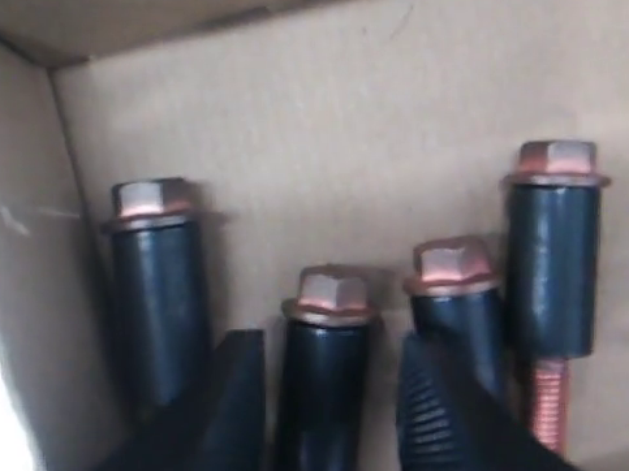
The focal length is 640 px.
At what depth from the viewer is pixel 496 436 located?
0.267 ft

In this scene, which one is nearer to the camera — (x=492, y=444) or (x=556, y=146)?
(x=492, y=444)

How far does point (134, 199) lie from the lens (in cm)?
12.0

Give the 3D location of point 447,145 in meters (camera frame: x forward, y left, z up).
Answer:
(0.137, -0.029, 0.020)

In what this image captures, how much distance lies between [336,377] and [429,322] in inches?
0.80

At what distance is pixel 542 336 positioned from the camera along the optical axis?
12.2 cm

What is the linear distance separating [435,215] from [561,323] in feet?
0.109

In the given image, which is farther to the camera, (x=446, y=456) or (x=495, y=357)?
(x=495, y=357)

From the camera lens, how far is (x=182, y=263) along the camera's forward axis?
121 millimetres

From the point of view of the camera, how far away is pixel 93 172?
0.433 feet

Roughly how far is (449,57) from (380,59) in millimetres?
15

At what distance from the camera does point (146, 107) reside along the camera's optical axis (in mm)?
133

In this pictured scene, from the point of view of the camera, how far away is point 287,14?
13.5cm

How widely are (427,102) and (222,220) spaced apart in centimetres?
5.1

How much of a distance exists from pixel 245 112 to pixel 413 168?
0.038 m

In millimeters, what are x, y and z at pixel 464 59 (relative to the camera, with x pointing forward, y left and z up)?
(137, -32, 38)

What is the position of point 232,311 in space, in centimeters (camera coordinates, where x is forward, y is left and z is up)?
(13.6, 1.7, -1.6)

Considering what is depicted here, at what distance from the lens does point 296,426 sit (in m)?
0.120

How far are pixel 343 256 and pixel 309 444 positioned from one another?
0.040m

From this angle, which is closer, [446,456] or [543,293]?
[446,456]

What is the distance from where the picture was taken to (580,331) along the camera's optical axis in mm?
121
